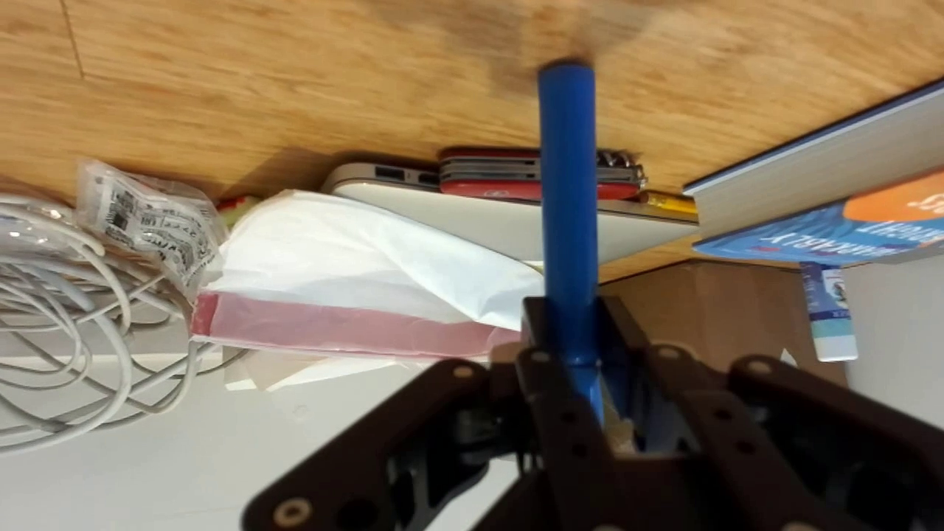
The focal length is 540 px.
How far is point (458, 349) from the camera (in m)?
0.339
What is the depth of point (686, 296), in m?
0.449
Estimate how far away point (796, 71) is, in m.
0.176
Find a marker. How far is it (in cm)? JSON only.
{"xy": [568, 185], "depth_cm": 15.8}
